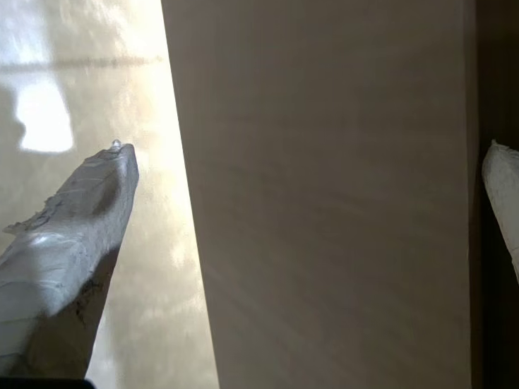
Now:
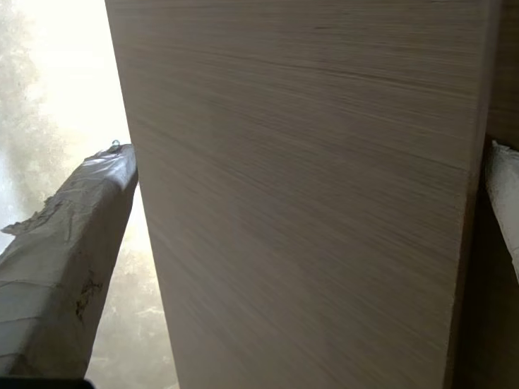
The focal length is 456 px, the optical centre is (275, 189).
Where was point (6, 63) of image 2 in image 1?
[90, 130]
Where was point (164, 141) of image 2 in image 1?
[212, 168]
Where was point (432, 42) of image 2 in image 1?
out of view
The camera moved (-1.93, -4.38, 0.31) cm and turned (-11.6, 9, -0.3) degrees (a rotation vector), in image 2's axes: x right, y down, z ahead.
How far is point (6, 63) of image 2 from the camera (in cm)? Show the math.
In image 1: (90, 130)
Lens distortion: small
Without the rotation = (90, 130) rotated by (11.6, -9, 0.3) degrees = (-12, 21)
Parallax in y = 21 - 63 = -42 px
Pixels from centre = 21 - 189 = -168 px
Depth = (focal length * move down - pixels from centre * move ahead) / parallax = (456 * (-4.38) - (-168) * 0.31) / (-42) = (-1997.28 - (-52.08)) / (-42) = -1945.2 / (-42) = 46.3 cm
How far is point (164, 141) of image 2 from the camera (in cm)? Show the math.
In image 1: (212, 168)
Lens distortion: small
Without the rotation = (212, 168) rotated by (11.6, -9, 0.3) degrees = (134, 70)
Parallax in y = 70 - 141 = -71 px
Pixels from centre = 70 - 189 = -119 px
Depth = (focal length * move down - pixels from centre * move ahead) / parallax = (456 * (-4.38) - (-119) * 0.31) / (-71) = (-1997.28 - (-36.89)) / (-71) = -1960.39 / (-71) = 27.6 cm
